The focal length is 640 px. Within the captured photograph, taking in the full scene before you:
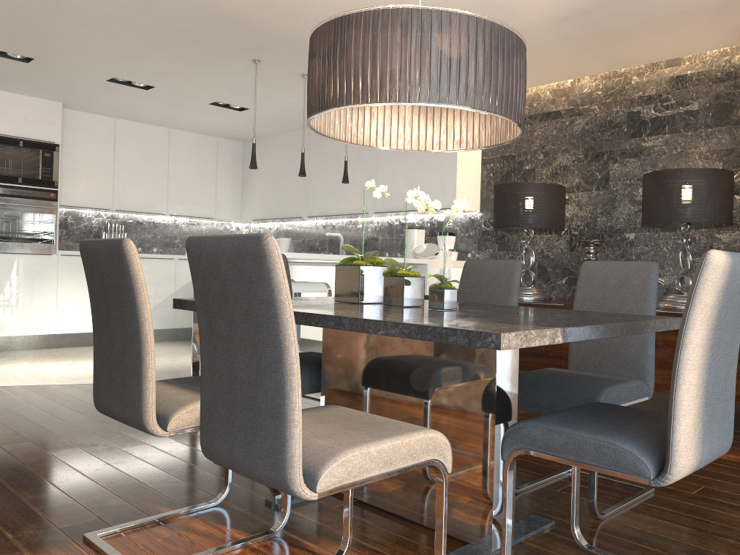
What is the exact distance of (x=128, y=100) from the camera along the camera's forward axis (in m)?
6.65

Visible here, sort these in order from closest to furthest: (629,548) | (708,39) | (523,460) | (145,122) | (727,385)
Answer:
(727,385) < (629,548) < (523,460) < (708,39) < (145,122)

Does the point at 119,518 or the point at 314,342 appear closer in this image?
the point at 119,518

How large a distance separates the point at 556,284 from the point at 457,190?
1.25 meters

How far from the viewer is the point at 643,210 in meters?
4.29

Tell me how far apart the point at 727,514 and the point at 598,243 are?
2.72 meters

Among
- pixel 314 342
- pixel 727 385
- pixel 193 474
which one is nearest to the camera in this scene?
pixel 727 385

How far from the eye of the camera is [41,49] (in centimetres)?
518

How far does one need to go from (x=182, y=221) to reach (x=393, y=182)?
324 centimetres

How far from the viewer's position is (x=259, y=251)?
4.48ft

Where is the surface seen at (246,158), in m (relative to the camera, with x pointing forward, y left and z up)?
(8.46, 1.57, 1.53)

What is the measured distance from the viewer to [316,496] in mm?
1408

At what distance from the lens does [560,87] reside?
539cm

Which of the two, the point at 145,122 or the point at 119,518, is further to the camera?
the point at 145,122

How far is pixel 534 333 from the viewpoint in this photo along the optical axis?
4.98 ft

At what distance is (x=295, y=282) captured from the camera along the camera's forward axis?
13.8 feet

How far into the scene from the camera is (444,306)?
7.29ft

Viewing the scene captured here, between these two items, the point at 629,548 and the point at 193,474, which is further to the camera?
the point at 193,474

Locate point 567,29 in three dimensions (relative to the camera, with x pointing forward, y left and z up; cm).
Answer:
(407, -128, 162)

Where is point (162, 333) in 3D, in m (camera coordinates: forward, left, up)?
(7.68, 2.36, -0.64)

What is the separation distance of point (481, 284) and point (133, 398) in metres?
1.84

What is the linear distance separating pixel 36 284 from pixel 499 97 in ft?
19.8

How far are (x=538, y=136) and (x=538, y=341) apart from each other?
4.39 metres
